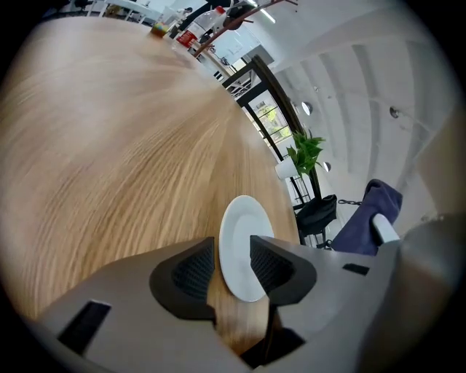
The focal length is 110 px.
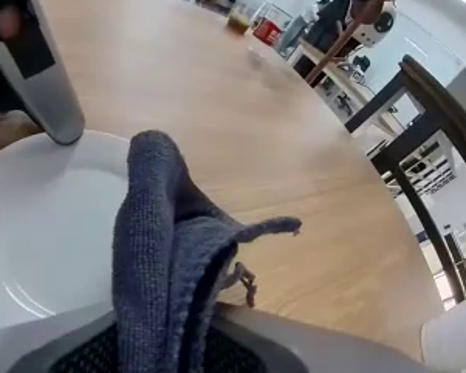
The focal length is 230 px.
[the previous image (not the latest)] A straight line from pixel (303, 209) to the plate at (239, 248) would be 119.2 cm long.
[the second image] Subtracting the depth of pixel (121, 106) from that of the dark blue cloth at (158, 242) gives -11.5 cm.
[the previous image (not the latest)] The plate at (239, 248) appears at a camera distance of 13.2 cm.
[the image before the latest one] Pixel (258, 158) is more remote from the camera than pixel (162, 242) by 29.6 cm.
